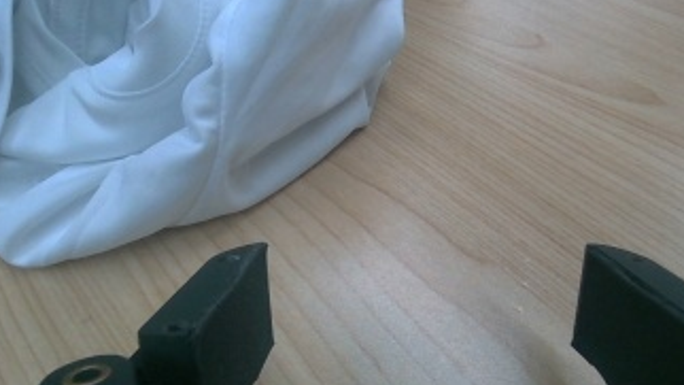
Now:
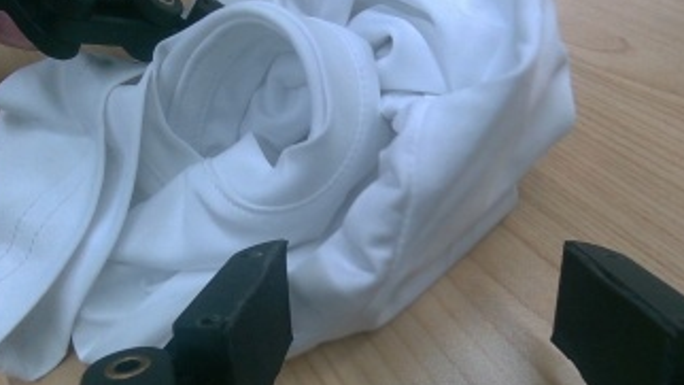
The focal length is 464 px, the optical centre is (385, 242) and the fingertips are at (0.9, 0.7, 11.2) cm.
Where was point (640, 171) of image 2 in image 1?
[548, 159]
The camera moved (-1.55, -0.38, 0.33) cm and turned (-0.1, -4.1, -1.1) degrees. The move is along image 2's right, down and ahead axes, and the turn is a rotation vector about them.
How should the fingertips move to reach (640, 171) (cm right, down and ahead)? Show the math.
Same point in image 1: (548, 159)
Lens distortion: small
Corrected for the turn = (548, 159) rotated by (0.1, 4.1, 1.1) degrees = (588, 159)
Disparity in x = 588 - 640 = -52 px
Pixels from centre = 588 - 385 = 203 px
Depth = (focal length · move right - pixels from centre · move ahead) / disparity = (464 · (-1.55) - 203 · 0.33) / (-52) = (-719.2 - 66.99) / (-52) = -786.19 / (-52) = 15.1 cm
Right of the camera = (x - centre x) · depth / focal length = (640 - 385) · 15.1 / 464 = 8.3 cm
Down from the camera = (y - centre y) · depth / focal length = (171 - 242) · 15.1 / 464 = -2.3 cm
From the fingertips = (right, down, depth) - fingertips = (8.3, -2.3, 15.1) - (0.9, 0.7, 11.2) = (7.4, -3.0, 3.9) cm
Between the fingers? no
